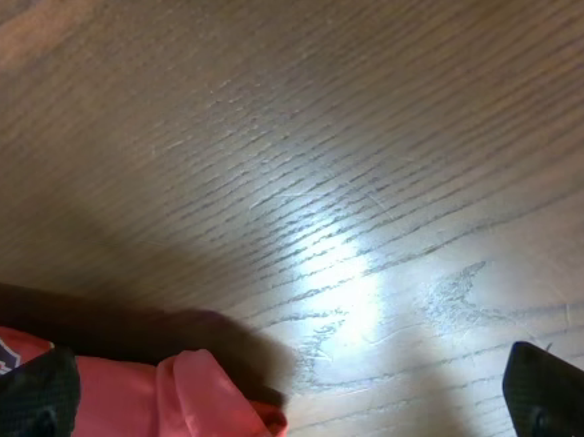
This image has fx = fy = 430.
In the gripper's own coordinates, how far up or down is the red fabric at (166, 415) from its approach axis? Answer in cm. Round it. -> 11 cm down in the wrist view.
Going 4 cm along the direction the fingers point: short of the red fabric at (166, 415) still? Write 1 for yes and 0 for no. -> 1
In which direction and by how much should the end effector translate sideways to align with the red fabric at (166, 415)? Answer in cm. Round it. -> 6 cm to the left to line up with the red fabric at (166, 415).
